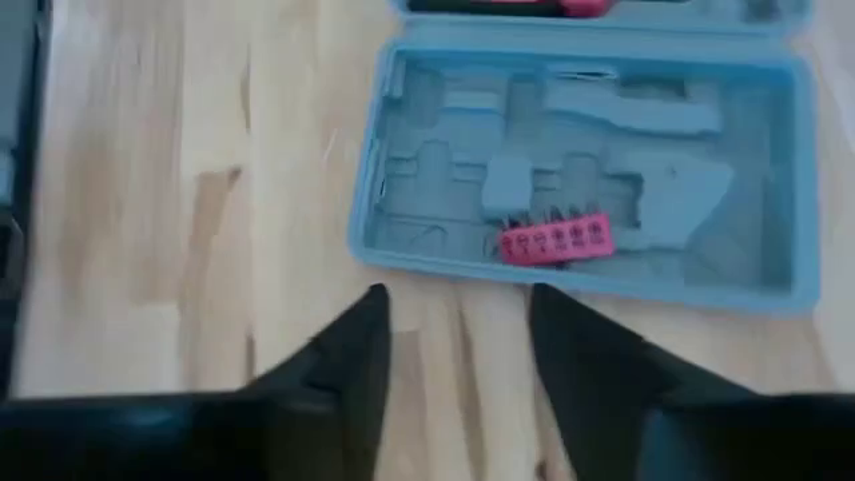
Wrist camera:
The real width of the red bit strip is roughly 2.0 cm.
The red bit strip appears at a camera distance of 19.7 cm.
